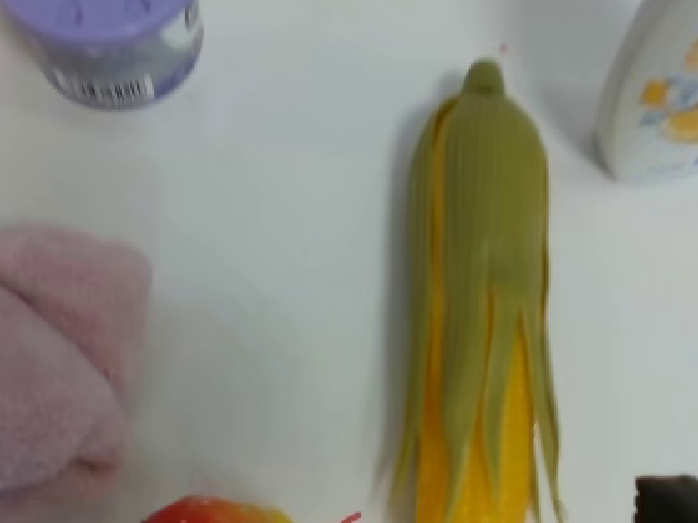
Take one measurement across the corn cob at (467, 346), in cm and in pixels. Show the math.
Actual span: about 4.2 cm
Opposite edges: (411, 349), (546, 342)
Span in the image = sqrt((546 - 411)^2 + (349 - 342)^2) = 135 px
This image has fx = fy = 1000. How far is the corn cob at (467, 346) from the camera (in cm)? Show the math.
Distance from the camera = focal length * actual span / span in the image = 1000 * 4.2 / 135 = 31.1 cm
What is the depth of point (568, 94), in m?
0.386
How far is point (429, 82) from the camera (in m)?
0.389
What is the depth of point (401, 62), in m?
0.393
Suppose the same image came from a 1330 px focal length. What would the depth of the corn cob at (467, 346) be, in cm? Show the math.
Distance from the camera = focal length * actual span / span in the image = 1330 * 4.2 / 135 = 41.4 cm
